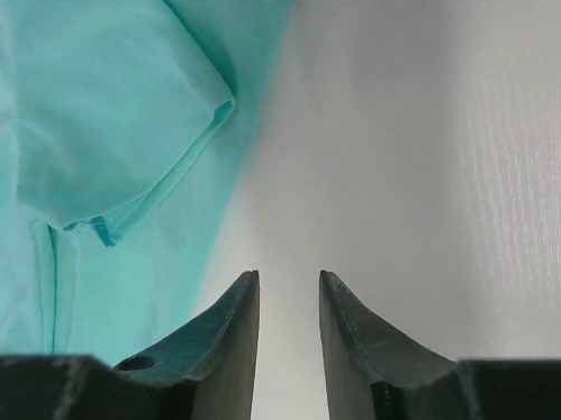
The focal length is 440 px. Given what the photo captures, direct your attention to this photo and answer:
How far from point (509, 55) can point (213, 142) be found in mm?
124

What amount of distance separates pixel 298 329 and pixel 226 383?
5.96 inches

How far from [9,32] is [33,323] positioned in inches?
8.80

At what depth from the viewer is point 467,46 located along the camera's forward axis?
0.146 metres

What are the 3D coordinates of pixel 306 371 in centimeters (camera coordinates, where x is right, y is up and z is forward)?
(1.4, -8.6, 22.9)

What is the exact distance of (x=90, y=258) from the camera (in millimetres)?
281

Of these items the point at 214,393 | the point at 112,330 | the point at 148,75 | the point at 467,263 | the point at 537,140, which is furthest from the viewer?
the point at 112,330

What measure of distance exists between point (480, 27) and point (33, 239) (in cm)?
29.1

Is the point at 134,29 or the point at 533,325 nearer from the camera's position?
the point at 533,325

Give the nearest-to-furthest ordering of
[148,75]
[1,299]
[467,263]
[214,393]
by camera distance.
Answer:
[214,393], [467,263], [148,75], [1,299]

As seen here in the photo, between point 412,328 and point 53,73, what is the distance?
0.214 metres

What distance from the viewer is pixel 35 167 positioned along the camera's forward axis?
228mm

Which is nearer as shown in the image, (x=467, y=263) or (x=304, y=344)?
(x=467, y=263)

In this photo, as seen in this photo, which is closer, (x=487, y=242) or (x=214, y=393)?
(x=214, y=393)

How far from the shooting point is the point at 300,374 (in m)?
0.232

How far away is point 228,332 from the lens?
0.295 ft

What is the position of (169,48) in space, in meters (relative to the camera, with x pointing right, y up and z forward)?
(-0.047, 0.068, 0.189)

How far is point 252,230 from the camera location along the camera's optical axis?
0.700 feet

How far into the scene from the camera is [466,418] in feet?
0.101

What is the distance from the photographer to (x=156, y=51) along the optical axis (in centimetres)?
19.3

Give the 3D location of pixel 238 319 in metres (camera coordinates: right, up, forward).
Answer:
(-0.009, -0.025, 0.098)

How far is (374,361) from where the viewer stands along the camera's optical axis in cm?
7.2

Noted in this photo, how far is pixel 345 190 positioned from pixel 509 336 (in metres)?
0.089
